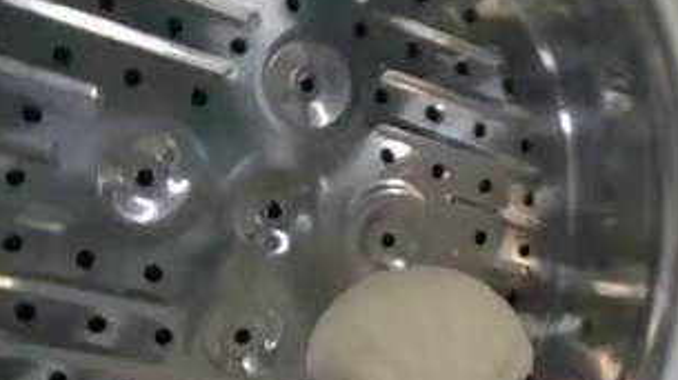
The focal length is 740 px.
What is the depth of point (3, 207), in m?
0.26
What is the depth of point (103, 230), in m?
0.27
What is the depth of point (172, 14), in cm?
27.2
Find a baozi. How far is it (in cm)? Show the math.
Position in the image: (414, 365)
Endpoints: (307, 369), (532, 365)
Apparent size = sqrt((532 - 307)**2 + (369 - 365)**2) = 225 px
Real size ~ 7.0 cm
Depth = focal length * real size / apparent size = 740 * 7.0 / 225 = 23.0 cm
